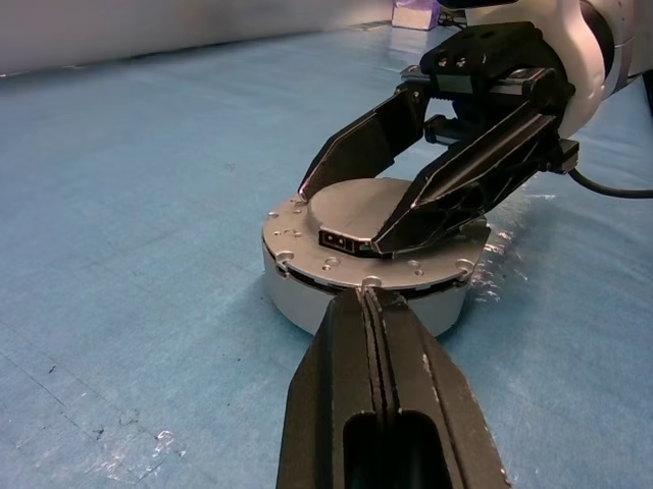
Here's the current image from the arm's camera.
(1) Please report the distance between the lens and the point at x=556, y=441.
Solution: The z-distance from the camera to the point at x=556, y=441 is 12.6cm.
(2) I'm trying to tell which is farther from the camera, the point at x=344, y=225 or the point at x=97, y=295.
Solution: When the point at x=344, y=225 and the point at x=97, y=295 are compared by camera distance, the farther is the point at x=97, y=295.
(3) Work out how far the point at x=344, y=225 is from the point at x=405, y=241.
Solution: The direct distance between the point at x=344, y=225 and the point at x=405, y=241 works out to 2.4cm.
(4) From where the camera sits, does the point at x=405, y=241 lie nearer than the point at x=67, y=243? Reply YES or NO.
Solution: YES.
